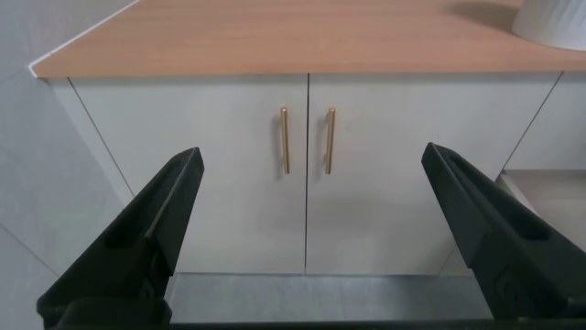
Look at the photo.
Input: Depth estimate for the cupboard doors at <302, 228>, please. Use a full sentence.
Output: The cupboard doors at <302, 228> is at a depth of 0.73 m.
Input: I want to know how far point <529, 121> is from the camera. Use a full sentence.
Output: The distance between the lens and point <529, 121> is 0.51 m.
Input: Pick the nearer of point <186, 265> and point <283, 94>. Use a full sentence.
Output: Of point <186, 265> and point <283, 94>, the one in front from the camera's view is point <283, 94>.
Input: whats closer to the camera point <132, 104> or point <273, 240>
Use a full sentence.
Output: Looking at point <132, 104> and point <273, 240>, the camera sits closer to point <132, 104>.
